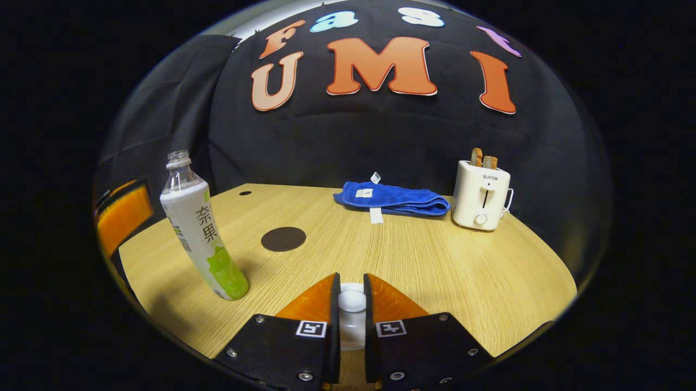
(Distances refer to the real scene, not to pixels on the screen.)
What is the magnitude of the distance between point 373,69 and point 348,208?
524 mm

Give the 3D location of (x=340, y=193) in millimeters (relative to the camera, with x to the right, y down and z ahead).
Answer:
(-28, -27, 591)

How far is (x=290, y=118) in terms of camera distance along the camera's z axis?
1.876 feet

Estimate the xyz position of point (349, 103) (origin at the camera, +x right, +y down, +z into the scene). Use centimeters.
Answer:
(0.4, -36.3, 49.5)

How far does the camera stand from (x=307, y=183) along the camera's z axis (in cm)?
69.6

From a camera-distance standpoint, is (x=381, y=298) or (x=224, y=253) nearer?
(x=381, y=298)

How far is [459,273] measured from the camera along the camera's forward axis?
215 mm

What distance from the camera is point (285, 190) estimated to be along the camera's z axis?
65.2cm

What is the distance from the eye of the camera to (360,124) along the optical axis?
523mm

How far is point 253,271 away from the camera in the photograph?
0.755 ft

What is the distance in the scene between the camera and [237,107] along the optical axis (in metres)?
0.580

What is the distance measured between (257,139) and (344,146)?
400 mm

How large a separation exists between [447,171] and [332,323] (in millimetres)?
577

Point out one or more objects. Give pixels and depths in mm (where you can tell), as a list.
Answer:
- white toaster (481, 195): 301 mm
- wooden table (445, 266): 238 mm
- bottle (198, 230)
- folded blue towel (392, 200): 474 mm
- white teacup lid (351, 301): 108 mm
- dark round coaster (283, 239): 334 mm

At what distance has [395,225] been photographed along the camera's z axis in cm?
39.9

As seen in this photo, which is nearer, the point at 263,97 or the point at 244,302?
the point at 244,302

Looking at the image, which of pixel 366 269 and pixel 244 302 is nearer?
pixel 244 302

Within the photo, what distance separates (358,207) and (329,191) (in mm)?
187
